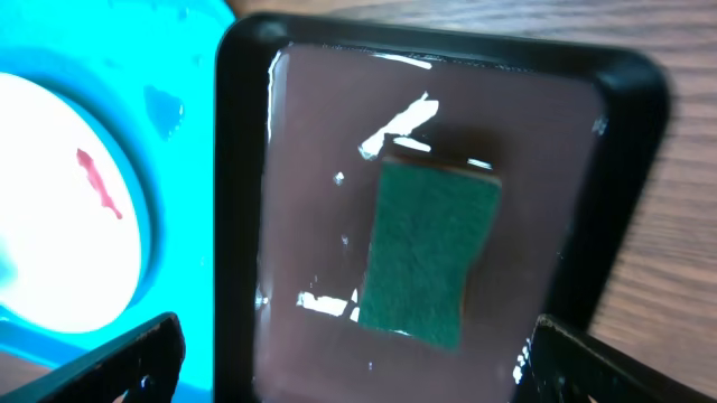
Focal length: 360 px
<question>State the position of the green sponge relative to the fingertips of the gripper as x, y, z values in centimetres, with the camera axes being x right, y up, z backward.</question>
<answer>(4.0, 3.2, -8.0)</answer>
